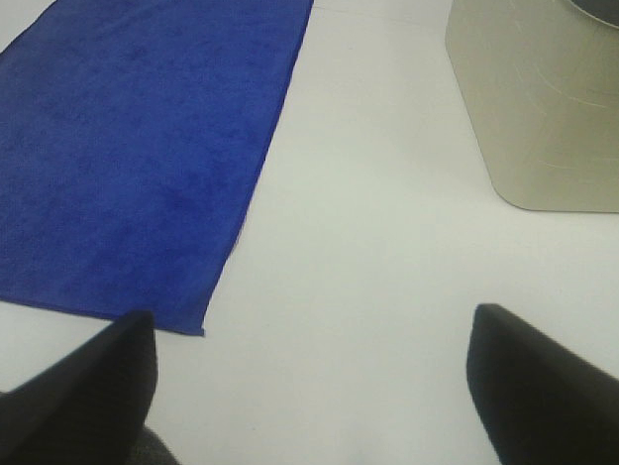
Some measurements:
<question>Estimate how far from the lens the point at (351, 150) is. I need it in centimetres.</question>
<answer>About 48.4 centimeters.</answer>
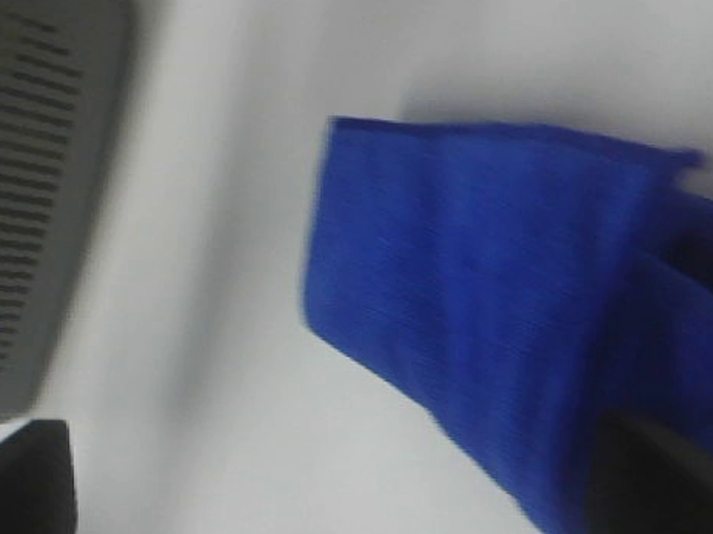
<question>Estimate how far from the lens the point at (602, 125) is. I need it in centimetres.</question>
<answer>About 25.7 centimeters.</answer>
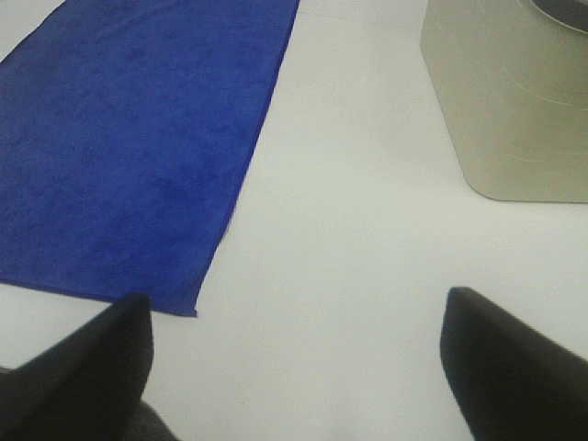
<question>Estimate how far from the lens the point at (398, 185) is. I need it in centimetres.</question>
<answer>About 45.7 centimeters.</answer>
